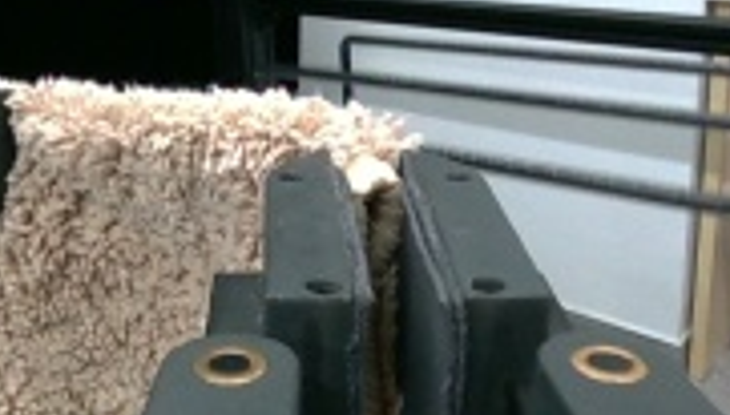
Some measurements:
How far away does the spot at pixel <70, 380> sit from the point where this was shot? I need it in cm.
18

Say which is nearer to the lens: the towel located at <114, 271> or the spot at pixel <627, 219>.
towel located at <114, 271>

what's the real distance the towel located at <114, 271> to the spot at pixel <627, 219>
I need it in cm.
145

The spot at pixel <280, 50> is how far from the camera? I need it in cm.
161

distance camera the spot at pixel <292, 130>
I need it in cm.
15

